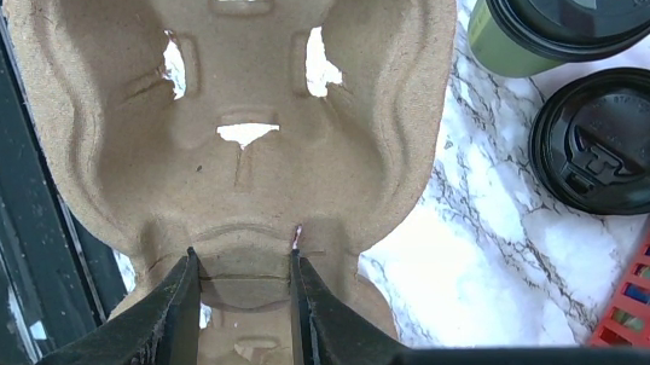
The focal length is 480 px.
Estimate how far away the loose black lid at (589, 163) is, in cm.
31.0
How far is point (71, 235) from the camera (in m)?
0.40
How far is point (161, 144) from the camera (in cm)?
15.7
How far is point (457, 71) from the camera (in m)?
0.34
